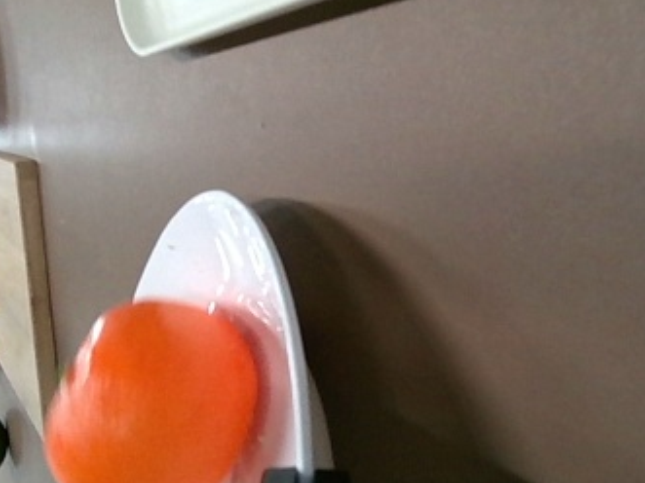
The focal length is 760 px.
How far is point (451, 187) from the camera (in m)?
0.17
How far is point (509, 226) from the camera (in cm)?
16.0
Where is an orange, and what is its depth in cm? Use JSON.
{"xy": [152, 406], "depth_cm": 21.9}
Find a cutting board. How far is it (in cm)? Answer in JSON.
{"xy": [18, 328], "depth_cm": 69.1}
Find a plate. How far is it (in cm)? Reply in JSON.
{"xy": [213, 258], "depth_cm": 25.8}
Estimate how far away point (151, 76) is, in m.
0.34
